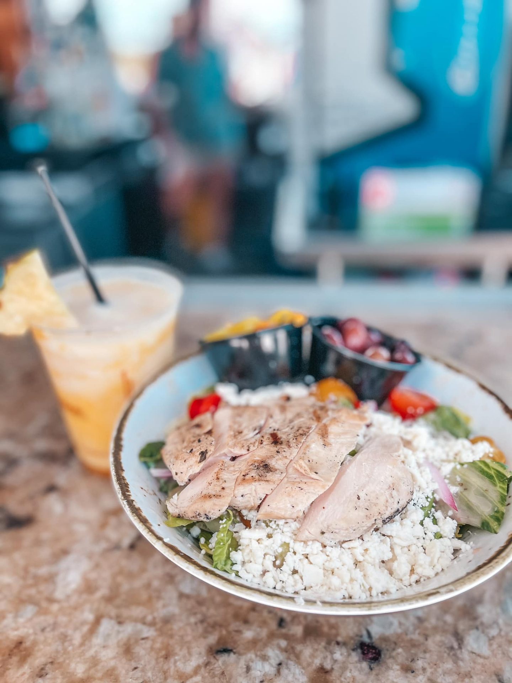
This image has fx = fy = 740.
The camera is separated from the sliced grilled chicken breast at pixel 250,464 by 37cm.
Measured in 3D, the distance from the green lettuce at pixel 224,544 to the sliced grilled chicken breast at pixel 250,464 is 4cm.
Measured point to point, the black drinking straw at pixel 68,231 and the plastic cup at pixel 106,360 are 8cm apart.
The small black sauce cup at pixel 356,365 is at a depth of 45cm.
